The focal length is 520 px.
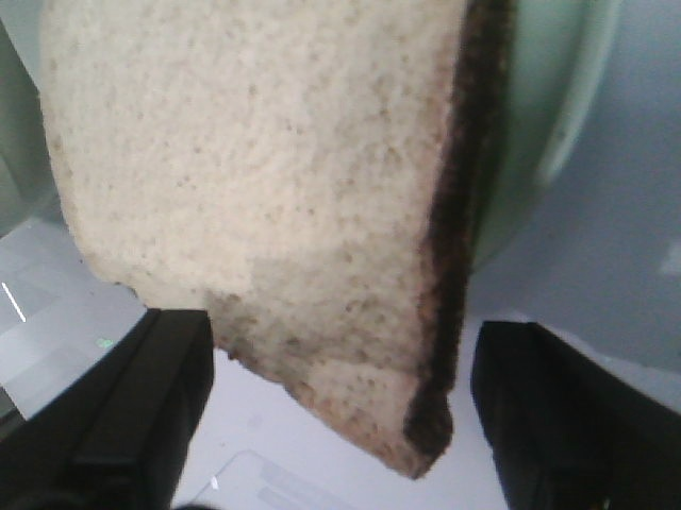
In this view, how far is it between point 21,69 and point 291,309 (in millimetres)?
133

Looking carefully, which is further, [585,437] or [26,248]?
[26,248]

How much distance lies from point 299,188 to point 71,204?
0.321 ft

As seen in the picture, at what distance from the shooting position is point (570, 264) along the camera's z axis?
116 mm

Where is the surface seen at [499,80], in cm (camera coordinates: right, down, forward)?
(2.7, -2.6, 9.0)

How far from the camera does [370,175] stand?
0.098 meters

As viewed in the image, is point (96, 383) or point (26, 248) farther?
point (26, 248)

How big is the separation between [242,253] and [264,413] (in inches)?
5.86

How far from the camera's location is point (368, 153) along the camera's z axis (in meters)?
0.097

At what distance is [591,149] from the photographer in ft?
0.333

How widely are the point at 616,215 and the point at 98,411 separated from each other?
9.9 centimetres

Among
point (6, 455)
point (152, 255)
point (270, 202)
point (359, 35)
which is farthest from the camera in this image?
point (152, 255)

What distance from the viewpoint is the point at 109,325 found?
32.4cm

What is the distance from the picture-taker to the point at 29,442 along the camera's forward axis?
71 mm

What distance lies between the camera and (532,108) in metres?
0.092

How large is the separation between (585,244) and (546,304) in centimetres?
2.0

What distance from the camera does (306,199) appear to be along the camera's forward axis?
4.27 inches

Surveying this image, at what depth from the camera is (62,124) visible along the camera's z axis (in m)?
0.160

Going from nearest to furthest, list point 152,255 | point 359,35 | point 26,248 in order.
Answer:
point 359,35
point 152,255
point 26,248

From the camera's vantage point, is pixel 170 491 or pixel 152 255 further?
pixel 152 255

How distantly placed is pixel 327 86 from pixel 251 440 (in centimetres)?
22.7

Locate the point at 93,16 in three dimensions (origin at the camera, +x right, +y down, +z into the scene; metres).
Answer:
(-0.064, -0.055, 0.135)

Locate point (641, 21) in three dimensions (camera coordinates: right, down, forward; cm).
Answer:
(5.0, -3.5, 8.7)
